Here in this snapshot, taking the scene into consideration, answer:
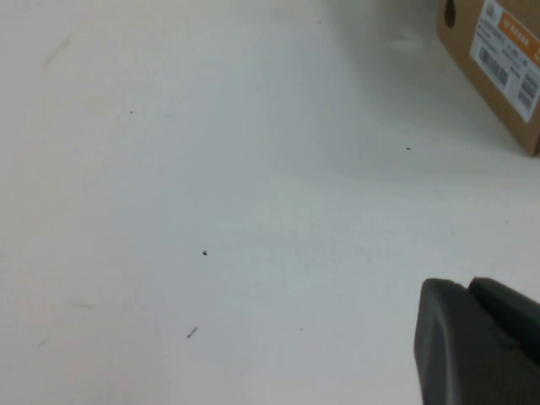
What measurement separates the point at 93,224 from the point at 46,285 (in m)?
0.05

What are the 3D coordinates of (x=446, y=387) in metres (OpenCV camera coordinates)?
(0.021, 0.020, 0.060)

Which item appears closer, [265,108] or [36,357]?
[36,357]

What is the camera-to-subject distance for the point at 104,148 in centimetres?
35.4

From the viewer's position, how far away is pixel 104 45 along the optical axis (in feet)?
1.54

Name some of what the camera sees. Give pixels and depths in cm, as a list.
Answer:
- white barcode sticker (506, 55): 37.6 cm

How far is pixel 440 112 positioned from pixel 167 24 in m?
0.28

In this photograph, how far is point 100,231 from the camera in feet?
0.97

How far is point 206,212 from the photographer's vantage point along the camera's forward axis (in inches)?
12.18

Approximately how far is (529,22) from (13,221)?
353 mm

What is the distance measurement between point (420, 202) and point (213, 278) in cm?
14.0

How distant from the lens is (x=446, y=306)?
9.2cm

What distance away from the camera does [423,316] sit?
110 mm

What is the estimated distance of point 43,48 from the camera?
1.512 ft

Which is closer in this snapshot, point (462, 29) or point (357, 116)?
point (357, 116)

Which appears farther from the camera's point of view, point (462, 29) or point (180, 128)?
point (462, 29)

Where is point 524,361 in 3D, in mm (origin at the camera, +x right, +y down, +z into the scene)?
(35, 20, 70)

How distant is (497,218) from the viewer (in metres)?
0.31
